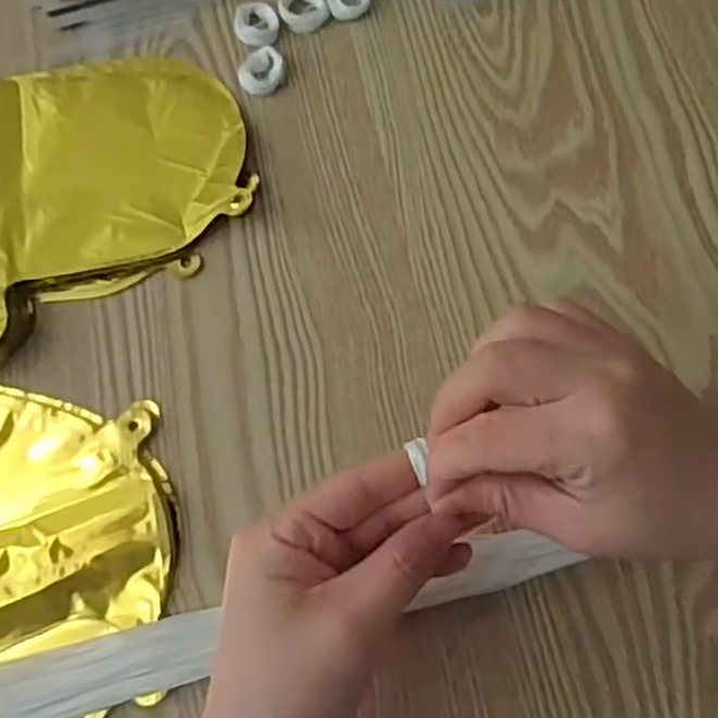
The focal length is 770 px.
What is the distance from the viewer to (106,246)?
403 millimetres

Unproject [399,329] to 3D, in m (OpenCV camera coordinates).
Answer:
(0.021, -0.016, 0.373)

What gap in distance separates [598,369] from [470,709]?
0.538 feet

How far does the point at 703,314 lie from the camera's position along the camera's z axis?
351 mm

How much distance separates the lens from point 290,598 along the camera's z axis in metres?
0.26

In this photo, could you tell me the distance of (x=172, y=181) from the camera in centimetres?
40.9

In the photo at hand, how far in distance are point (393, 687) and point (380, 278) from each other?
18.1cm

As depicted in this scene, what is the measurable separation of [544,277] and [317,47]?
18.3 centimetres

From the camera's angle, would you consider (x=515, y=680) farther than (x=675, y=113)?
No

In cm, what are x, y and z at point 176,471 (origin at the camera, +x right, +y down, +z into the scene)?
(-7.8, 4.8, 37.0)

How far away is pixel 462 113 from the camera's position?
0.40 m

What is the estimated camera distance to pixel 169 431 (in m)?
0.38

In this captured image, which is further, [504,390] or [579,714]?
[579,714]

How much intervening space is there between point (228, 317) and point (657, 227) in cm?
21.6

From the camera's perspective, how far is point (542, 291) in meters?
0.37

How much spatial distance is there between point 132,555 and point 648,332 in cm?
25.1

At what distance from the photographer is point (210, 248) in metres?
0.40

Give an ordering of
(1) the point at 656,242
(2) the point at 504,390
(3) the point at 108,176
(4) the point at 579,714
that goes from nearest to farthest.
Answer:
(2) the point at 504,390 → (4) the point at 579,714 → (1) the point at 656,242 → (3) the point at 108,176

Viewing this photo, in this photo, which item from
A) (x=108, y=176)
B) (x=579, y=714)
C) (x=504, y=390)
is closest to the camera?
(x=504, y=390)

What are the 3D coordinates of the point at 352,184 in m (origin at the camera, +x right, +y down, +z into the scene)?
(-0.001, -0.092, 0.398)

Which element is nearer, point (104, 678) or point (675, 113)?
point (104, 678)

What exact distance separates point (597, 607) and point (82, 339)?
267mm

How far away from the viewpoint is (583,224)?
37.4 cm
